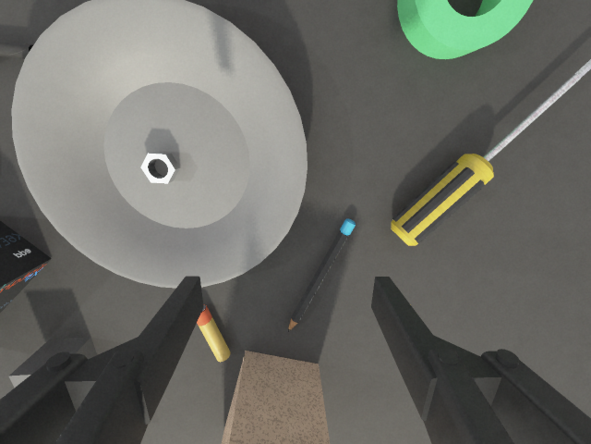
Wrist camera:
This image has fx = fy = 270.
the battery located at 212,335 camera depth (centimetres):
19.1
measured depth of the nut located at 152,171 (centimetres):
15.5
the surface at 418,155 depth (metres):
0.166
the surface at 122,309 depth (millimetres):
193
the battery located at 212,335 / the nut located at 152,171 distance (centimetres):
11.7
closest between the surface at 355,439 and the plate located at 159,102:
plate located at 159,102
